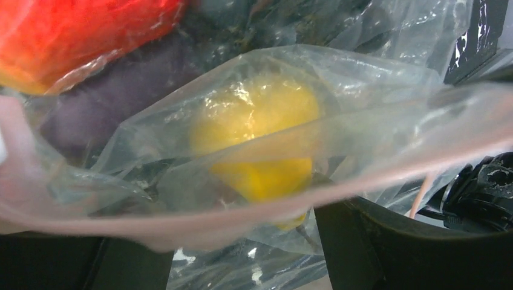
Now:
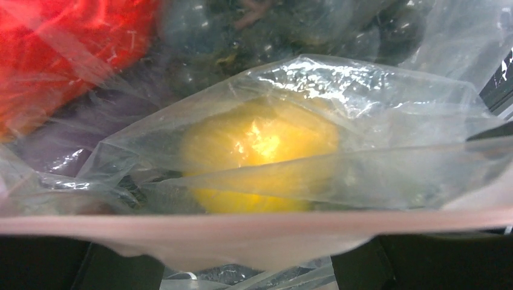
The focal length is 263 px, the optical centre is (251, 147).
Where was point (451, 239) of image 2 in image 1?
on the gripper
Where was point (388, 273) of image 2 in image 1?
on the gripper
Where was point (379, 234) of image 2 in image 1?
on the gripper
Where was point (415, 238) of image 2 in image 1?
on the gripper
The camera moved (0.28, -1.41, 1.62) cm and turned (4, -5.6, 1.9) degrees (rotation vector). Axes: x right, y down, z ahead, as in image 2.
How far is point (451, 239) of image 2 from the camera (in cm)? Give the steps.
Same point in image 1: it moves with the camera, so can't triangulate
Depth ~ 5.3 cm
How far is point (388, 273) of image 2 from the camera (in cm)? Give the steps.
Same point in image 1: it moves with the camera, so can't triangulate
Depth ~ 7.2 cm
